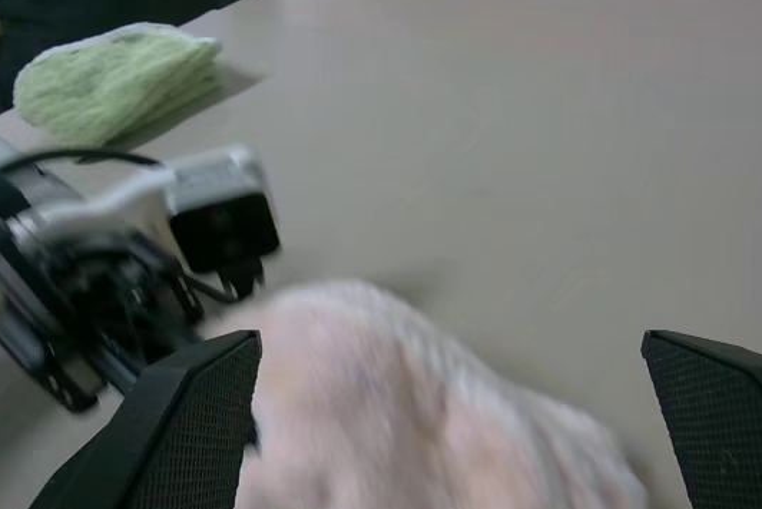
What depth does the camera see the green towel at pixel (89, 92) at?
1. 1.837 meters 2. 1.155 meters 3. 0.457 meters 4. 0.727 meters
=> 3.
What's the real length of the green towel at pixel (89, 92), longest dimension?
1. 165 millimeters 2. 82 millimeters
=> 1.
